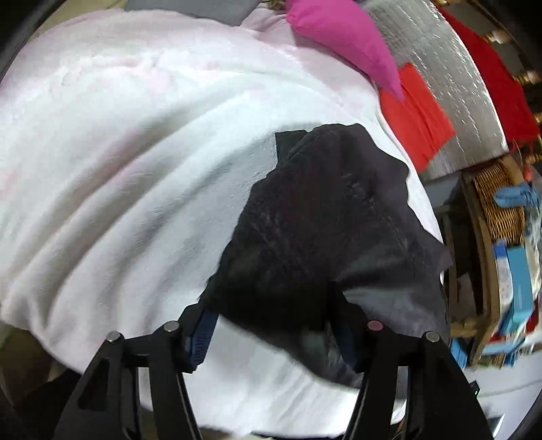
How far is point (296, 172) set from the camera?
0.500 ft

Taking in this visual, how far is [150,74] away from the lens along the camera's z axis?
137 mm

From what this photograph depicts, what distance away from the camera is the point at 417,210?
0.495m

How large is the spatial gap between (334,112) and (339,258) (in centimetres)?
31.3

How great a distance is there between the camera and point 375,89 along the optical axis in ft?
1.492

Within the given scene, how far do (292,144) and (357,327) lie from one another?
0.179 meters

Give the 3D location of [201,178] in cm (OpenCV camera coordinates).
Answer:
(-5.3, -4.1, 14.8)

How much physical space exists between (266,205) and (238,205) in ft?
0.099

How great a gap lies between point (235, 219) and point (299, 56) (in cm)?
47.5

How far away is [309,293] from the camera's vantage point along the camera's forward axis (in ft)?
0.404

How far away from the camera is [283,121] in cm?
22.2

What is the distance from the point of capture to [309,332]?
0.388ft

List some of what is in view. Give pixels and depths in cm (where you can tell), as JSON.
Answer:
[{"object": "magenta pillow", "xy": [346, 37]}, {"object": "wicker basket", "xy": [498, 210]}, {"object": "red cloth", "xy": [417, 112], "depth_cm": 62.1}, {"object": "fluffy white-pink blanket", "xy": [136, 152], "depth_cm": 12.0}, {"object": "silver quilted mat", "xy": [451, 68]}]

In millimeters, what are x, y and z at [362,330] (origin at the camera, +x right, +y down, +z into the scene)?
(36, 39, 70)

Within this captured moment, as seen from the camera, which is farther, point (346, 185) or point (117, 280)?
point (346, 185)

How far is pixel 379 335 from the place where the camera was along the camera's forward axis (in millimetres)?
64

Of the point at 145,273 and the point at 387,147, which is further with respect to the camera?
the point at 387,147

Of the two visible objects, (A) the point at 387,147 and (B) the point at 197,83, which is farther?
(A) the point at 387,147
